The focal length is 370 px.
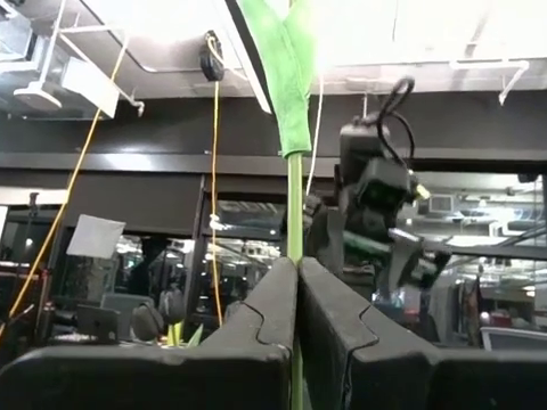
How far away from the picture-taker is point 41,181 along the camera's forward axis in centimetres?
351.0

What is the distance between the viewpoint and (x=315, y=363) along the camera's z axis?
0.270 ft

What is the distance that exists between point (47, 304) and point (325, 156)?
8.144 feet

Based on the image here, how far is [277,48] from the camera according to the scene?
110mm

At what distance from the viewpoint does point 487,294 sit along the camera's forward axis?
3.294 meters

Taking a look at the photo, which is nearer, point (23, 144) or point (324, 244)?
point (324, 244)

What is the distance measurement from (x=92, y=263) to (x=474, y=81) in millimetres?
3796

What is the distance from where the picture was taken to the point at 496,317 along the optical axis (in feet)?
10.644

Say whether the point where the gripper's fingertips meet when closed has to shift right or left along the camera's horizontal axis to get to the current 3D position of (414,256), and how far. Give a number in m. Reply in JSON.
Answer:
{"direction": "right", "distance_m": 0.133}

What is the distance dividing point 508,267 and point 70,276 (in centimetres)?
398.0

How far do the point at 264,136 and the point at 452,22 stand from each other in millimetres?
1725

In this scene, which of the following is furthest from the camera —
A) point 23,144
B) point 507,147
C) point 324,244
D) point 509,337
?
point 23,144

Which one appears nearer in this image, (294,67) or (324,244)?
(294,67)

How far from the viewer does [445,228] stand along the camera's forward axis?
3.410 meters

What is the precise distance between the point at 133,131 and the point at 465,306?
3.516 metres

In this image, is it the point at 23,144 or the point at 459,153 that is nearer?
the point at 459,153

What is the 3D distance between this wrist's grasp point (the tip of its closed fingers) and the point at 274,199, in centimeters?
335.6

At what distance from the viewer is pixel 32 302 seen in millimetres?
1995

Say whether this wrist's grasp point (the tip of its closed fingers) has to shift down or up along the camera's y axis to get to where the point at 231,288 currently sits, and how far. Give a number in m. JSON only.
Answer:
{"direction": "down", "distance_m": 0.786}

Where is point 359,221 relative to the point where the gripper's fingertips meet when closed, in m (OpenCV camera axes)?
(0.081, -0.003, 0.272)

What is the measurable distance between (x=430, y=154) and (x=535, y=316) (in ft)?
5.380

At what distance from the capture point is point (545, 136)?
9.981ft

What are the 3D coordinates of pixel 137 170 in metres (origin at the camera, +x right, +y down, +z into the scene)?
(-1.289, -0.329, 3.457)

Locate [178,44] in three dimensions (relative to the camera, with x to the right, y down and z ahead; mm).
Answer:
(-780, -1308, 2997)

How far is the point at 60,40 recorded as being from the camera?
2819 mm

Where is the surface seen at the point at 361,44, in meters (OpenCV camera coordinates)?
(0.704, -1.281, 2.971)

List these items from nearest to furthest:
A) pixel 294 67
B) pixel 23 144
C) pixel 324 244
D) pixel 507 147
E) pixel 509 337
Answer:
1. pixel 294 67
2. pixel 324 244
3. pixel 509 337
4. pixel 507 147
5. pixel 23 144
